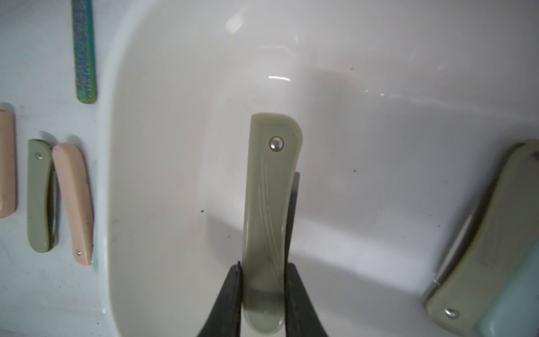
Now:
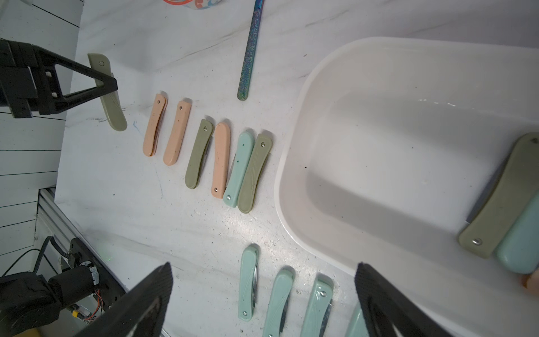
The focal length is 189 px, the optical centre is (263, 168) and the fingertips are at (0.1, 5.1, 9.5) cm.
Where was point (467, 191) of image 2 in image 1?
[433, 233]
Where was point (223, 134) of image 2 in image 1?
[66, 164]
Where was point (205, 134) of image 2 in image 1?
[42, 165]
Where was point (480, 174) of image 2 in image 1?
[451, 207]
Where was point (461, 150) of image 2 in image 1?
[424, 170]
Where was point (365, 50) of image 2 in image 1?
out of view
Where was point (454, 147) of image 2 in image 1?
[414, 165]
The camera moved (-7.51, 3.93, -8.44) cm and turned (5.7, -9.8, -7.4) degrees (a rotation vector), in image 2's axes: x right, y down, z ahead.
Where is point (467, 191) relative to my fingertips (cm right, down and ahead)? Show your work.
In image 1: (433, 233)
Lens distortion: small
With the camera's turn undone = (433, 233) rotated by (-5.7, 9.8, 7.4) degrees = (500, 301)
Parallax in y = 301 - 191 = 110 px
Pixels from centre = 301 - 168 = 133 px
Depth = (focal length × move down - pixels from centre × move ahead) / parallax = (189 × 3.93 - 133 × (-8.44)) / 110 = (742.77 - (-1122.52)) / 110 = 1865.29 / 110 = 17.0 cm
Right of the camera ≈ 18.4 cm
Down from the camera ≈ 1.9 cm
From the fingertips = (right, down, depth) - fingertips = (18.4, 1.9, 17.0) - (0.1, 5.1, 9.5) = (18.3, -3.2, 7.5) cm
Would closing now pinch that exact spot? no
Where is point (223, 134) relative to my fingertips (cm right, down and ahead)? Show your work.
In image 1: (66, 164)
Lens distortion: small
With the camera's turn undone = (66, 164) rotated by (-5.7, 9.8, 7.4) degrees = (125, 162)
Parallax in x = 125 - 223 = -98 px
Pixels from centre = 125 - 263 = -138 px
Depth = (focal length × move right - pixels from centre × move ahead) / parallax = (189 × (-7.51) - (-138) × (-8.44)) / (-98) = (-1419.39 - 1164.72) / (-98) = -2584.11 / (-98) = 26.4 cm
Right of the camera ≈ -5.4 cm
Down from the camera ≈ -4.4 cm
From the fingertips = (right, down, depth) - fingertips = (-5.4, -4.4, 26.4) - (0.1, 5.1, 9.5) = (-5.5, -9.5, 16.9) cm
Would closing now pinch that exact spot? no
